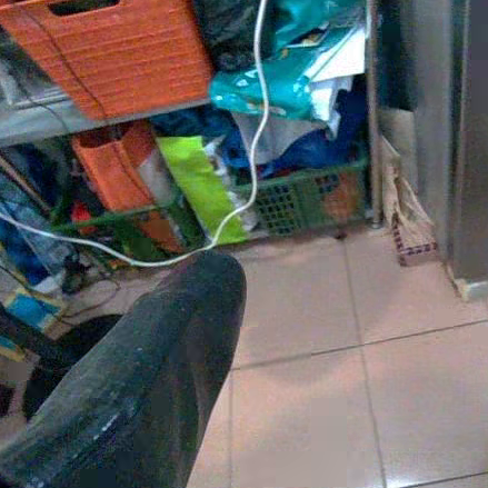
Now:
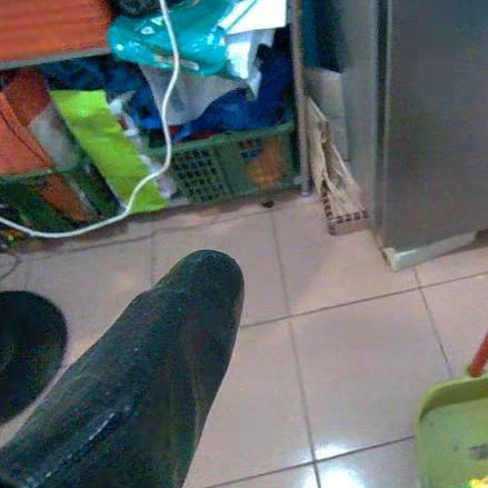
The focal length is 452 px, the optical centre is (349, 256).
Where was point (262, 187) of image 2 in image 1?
[336, 220]
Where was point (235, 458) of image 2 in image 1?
[308, 482]
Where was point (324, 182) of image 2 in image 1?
[395, 215]
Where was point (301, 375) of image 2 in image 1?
[373, 403]
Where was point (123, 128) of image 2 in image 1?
[215, 168]
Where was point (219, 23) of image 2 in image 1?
[304, 73]
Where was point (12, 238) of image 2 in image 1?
[116, 267]
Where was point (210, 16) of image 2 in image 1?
[296, 67]
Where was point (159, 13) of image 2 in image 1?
[253, 68]
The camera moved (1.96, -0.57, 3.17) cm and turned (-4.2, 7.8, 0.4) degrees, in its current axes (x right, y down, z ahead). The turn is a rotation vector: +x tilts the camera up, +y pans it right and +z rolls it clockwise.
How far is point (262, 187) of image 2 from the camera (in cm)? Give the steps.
Same point in image 1: (336, 220)
Lens distortion: small
Without the rotation = (336, 220) rotated by (4.2, -7.8, -0.4) degrees = (273, 186)
Disparity in x = 273 - 262 = 11 px
Pixels from centre = 273 - 349 = -76 px
Depth = (focal length × move right - pixels from centre × move ahead) / disparity = (452 × 1.96 - (-76) × 3.17) / 11 = (885.92 - (-240.92)) / 11 = 1126.84 / 11 = 102.4 cm
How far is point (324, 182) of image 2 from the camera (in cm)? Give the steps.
Same point in image 1: (395, 215)
Lens distortion: small
Without the rotation = (395, 215) rotated by (4.2, -7.8, -0.4) degrees = (333, 181)
Disparity in x = 333 - 324 = 9 px, too small to triangulate
Depth ≈ 102.1 cm
